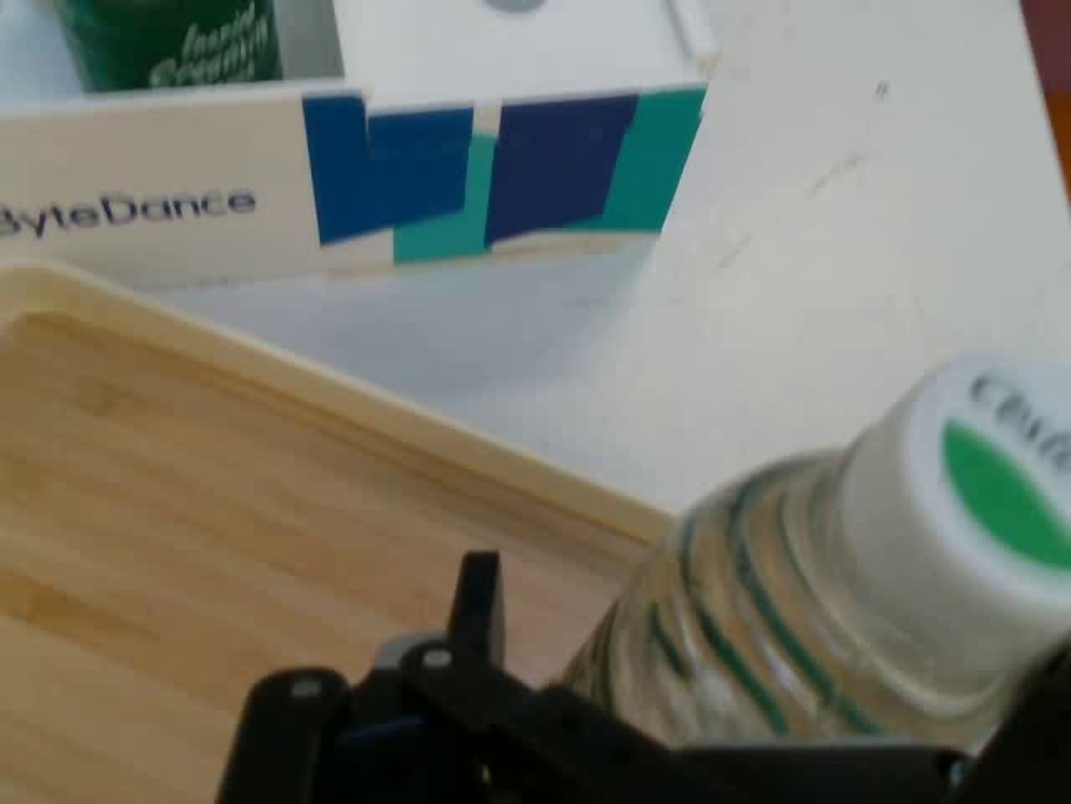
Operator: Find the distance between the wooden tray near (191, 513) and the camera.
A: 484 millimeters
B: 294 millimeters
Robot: B: 294 millimeters
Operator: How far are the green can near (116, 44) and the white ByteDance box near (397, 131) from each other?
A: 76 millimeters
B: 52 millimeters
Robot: A: 76 millimeters
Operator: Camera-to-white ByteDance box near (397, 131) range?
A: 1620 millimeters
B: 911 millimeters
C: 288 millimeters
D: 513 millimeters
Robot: C: 288 millimeters
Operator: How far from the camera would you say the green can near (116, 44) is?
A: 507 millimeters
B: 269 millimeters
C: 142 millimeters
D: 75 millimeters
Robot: B: 269 millimeters
